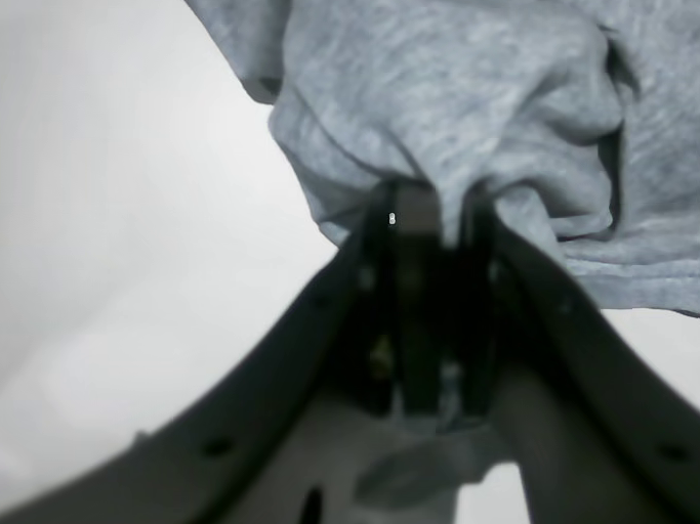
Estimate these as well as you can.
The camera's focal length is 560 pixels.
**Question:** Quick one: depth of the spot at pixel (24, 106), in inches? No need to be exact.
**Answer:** 8 in.

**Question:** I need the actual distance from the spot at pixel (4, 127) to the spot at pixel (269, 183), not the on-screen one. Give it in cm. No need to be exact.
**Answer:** 9 cm.

